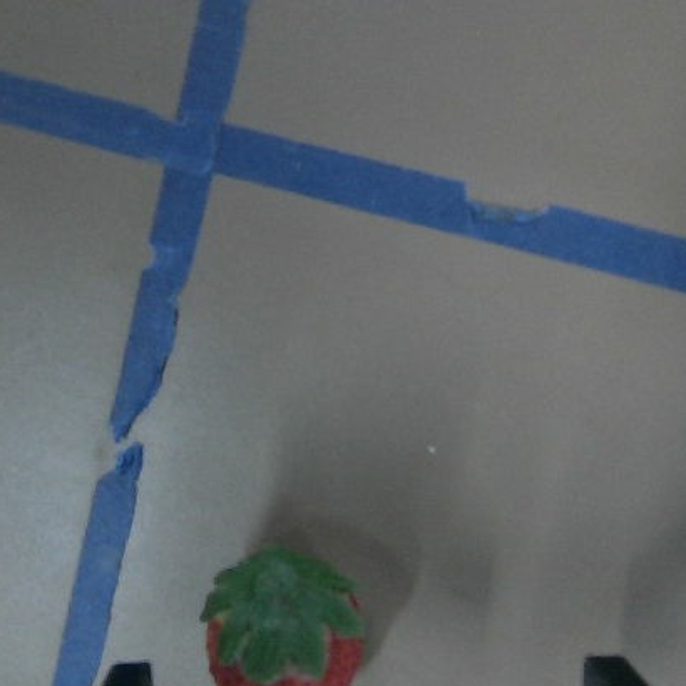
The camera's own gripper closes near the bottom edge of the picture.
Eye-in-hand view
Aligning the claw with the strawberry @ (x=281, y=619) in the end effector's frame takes 1.6 cm left and 1.9 cm up.
